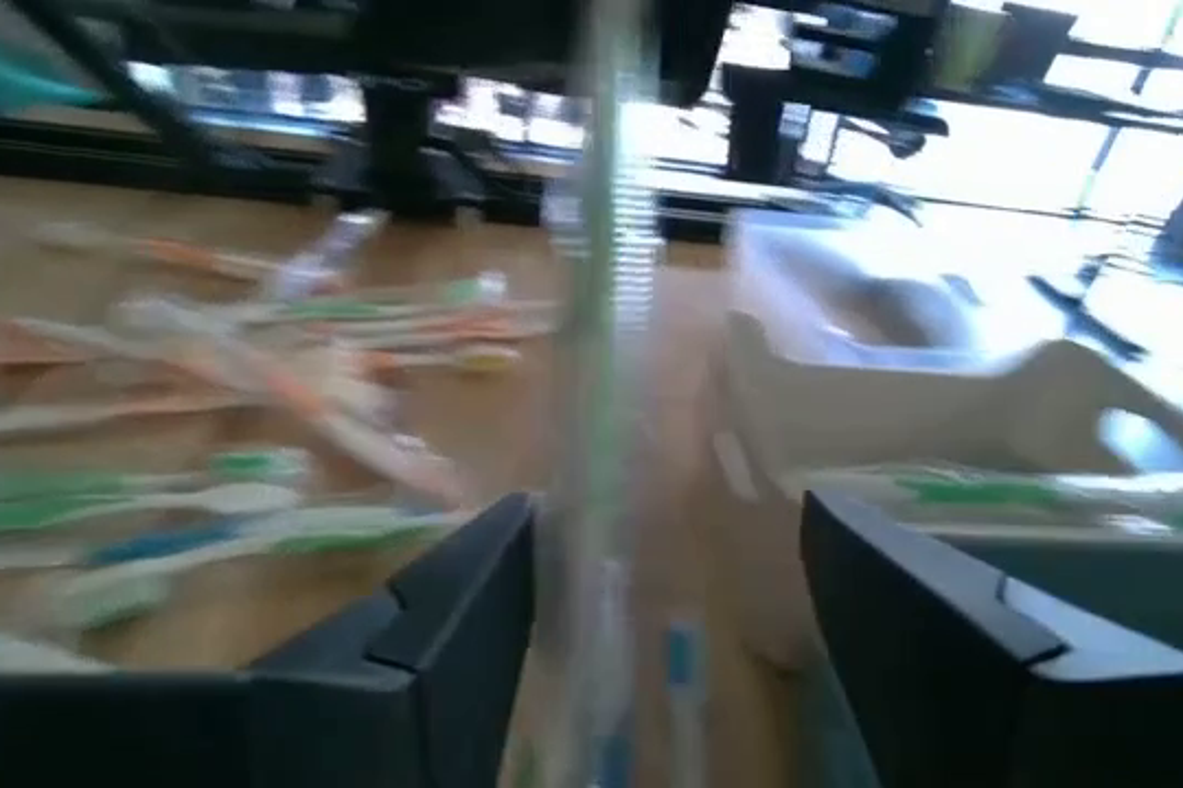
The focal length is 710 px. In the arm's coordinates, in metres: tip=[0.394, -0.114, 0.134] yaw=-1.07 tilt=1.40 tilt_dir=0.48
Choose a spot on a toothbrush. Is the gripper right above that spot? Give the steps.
Toothbrush: pixel (27, 419)
Where the gripper would land: below the image
Gap right in the image ≈ -0.249 m
Gap up in the image ≈ 0.169 m
Image right, in the arm's axes = (cos(yaw), sin(yaw)) = (cos(-1.07), sin(-1.07)) = (0.480, -0.877)
Image up, in the arm's axes = (-sin(yaw), cos(yaw)) = (0.877, 0.480)
Move = gap right · image right + gap up · image up = -0.249 · (0.480, -0.877) + 0.169 · (0.877, 0.480) = (0.029, 0.299) m
Goal = tip + move = (0.394, -0.114) + (0.029, 0.299) = (0.423, 0.185) m
Distance to move = √(0.029² + 0.299²) = 0.300 m
Lined up (within 0.02 m)? 0.300 ≥ 0.02, so no
